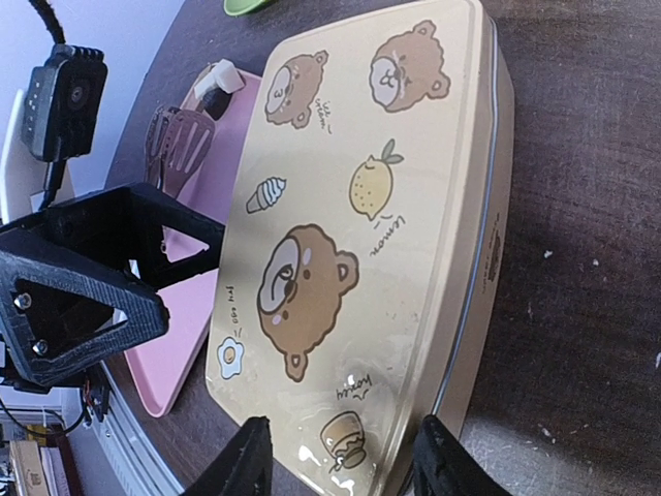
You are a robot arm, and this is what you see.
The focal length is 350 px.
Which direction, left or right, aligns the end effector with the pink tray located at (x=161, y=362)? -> left
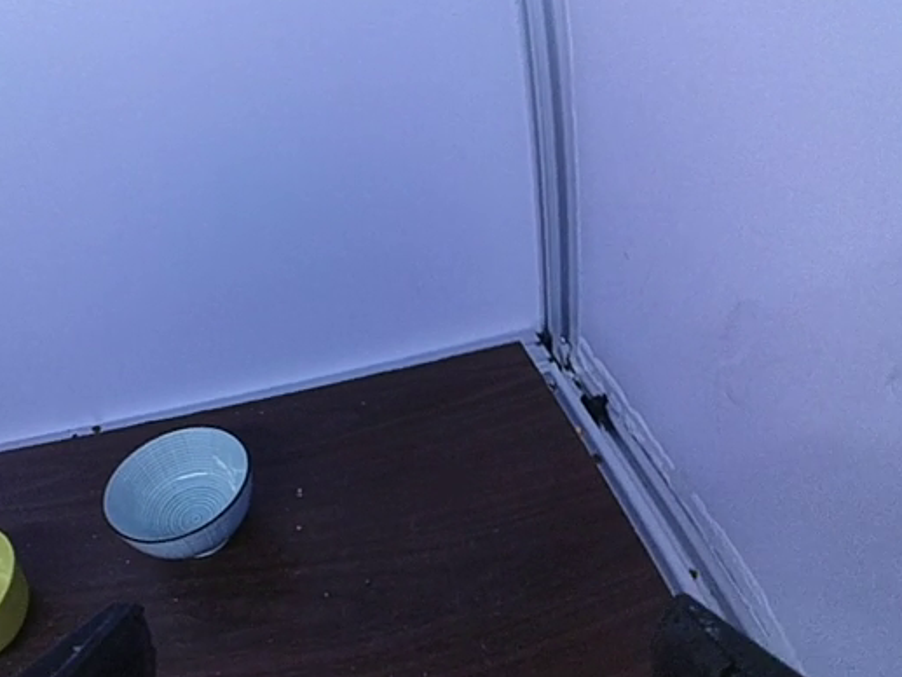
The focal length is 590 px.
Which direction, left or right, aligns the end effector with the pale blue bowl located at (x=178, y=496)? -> left
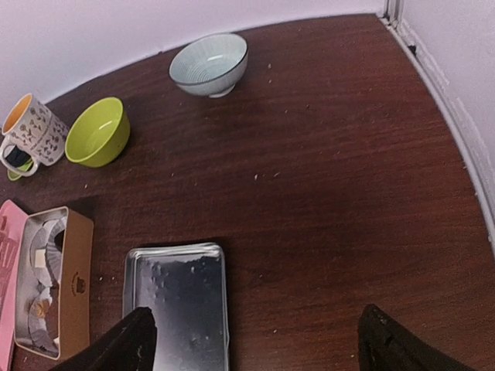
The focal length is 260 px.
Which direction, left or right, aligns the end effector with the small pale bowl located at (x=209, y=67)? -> left
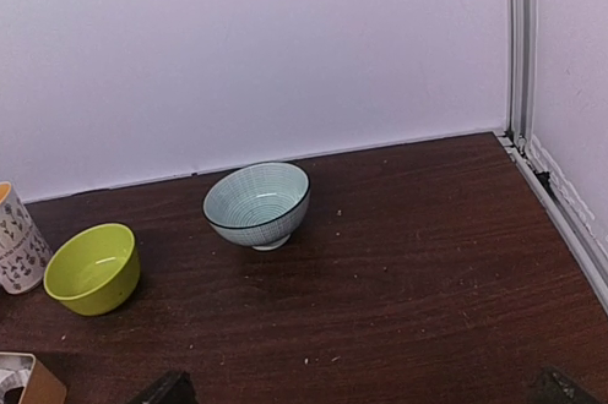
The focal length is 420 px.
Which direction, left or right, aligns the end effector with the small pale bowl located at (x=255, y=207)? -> left
